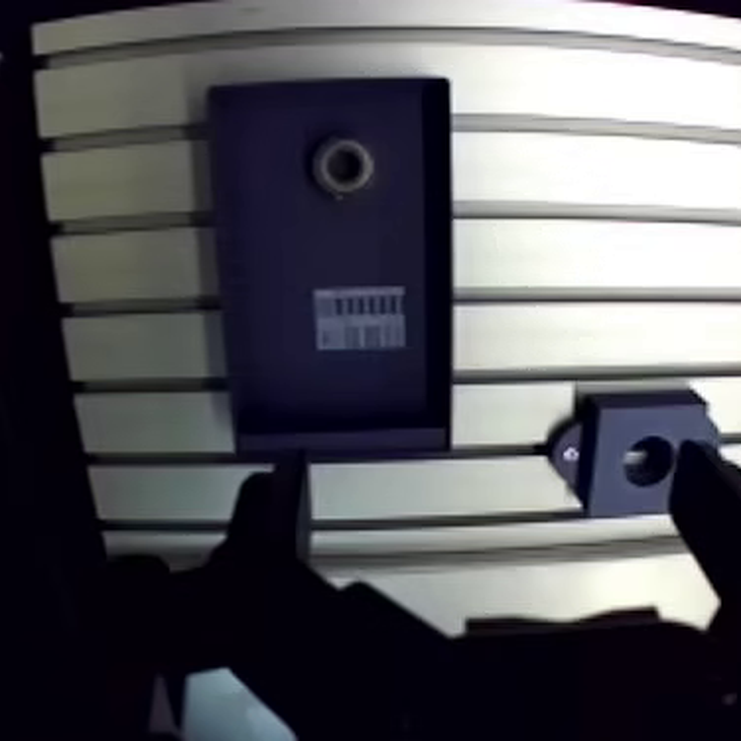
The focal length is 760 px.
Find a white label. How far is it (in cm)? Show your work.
Position in the image: (361, 318)
Endpoints: (314, 318), (404, 318)
Apparent size = 404 - 314 = 90 px
True size: about 5.1 cm
Depth = focal length * true size / apparent size = 760 * 5.1 / 90 = 43.1 cm
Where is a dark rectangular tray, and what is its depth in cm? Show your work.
Position in the image: (318, 257)
Endpoints: (326, 81), (335, 456)
Apparent size = sqrt((335 - 326)^2 + (456 - 81)^2) = 375 px
True size: about 21.0 cm
Depth = focal length * true size / apparent size = 760 * 21.0 / 375 = 42.6 cm
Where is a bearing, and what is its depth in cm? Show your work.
Position in the image: (349, 166)
Endpoints: (312, 167), (373, 167)
Apparent size = 373 - 312 = 61 px
True size: about 3.2 cm
Depth = focal length * true size / apparent size = 760 * 3.2 / 61 = 39.9 cm
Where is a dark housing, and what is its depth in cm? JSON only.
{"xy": [607, 422], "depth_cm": 43.6}
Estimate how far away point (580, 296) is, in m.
0.439
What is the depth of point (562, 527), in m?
0.491
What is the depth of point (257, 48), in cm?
38.4
